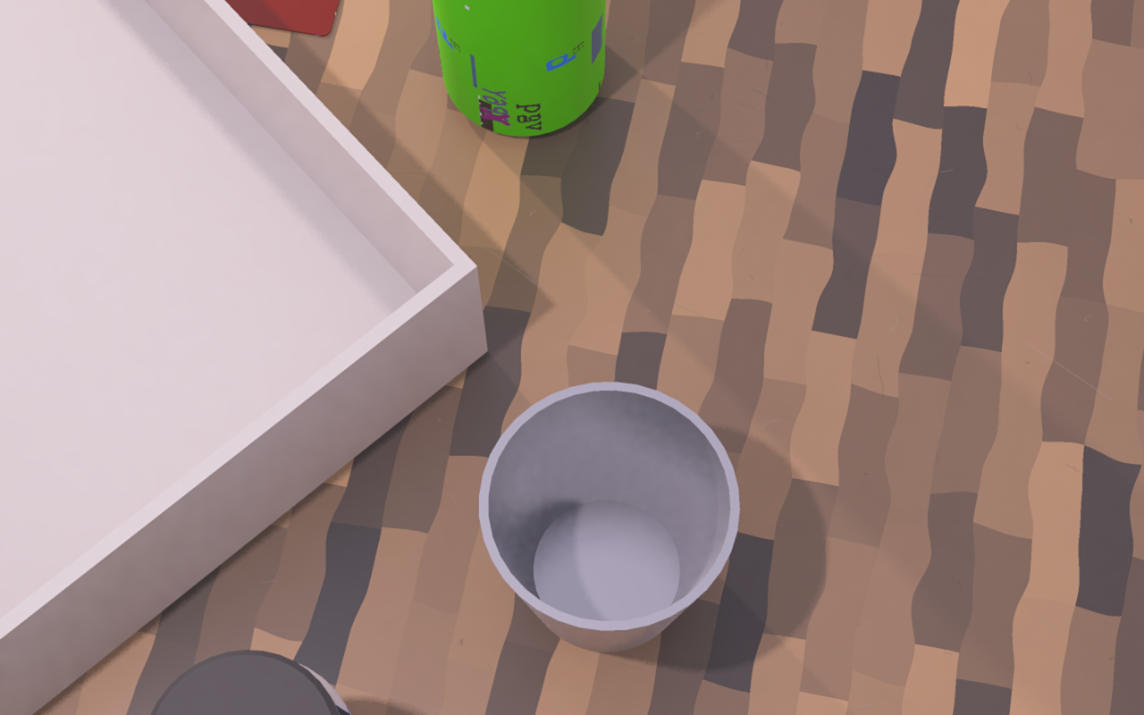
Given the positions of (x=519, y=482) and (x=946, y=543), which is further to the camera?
(x=946, y=543)

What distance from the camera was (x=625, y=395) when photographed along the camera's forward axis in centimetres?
61.0

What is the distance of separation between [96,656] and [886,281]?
1.064 feet

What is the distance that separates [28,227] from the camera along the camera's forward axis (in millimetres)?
720

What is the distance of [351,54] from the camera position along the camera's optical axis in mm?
753

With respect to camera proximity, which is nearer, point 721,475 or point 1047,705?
point 721,475

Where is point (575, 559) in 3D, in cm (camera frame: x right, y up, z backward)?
(0.1, -7.3, -66.6)

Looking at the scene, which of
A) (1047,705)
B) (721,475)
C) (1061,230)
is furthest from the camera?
(1061,230)

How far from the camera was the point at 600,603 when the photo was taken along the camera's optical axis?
0.66 m

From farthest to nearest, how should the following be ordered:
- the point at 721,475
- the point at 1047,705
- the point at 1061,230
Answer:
the point at 1061,230, the point at 1047,705, the point at 721,475

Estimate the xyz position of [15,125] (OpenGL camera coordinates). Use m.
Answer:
(-0.222, 0.093, -0.738)

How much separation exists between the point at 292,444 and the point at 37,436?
0.12 m

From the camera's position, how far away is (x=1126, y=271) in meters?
0.71

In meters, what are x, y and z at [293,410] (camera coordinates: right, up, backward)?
(-0.092, -0.018, -0.614)

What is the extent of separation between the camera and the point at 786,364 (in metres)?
0.70

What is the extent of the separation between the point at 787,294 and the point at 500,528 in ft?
0.55

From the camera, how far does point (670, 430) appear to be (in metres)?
0.62

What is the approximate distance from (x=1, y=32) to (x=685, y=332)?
306 millimetres

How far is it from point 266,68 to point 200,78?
8.9 centimetres

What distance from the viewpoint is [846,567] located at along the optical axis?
0.67 meters

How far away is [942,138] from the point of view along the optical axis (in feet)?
2.42

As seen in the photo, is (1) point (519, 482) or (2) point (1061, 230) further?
(2) point (1061, 230)

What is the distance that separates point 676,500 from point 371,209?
15.5 centimetres
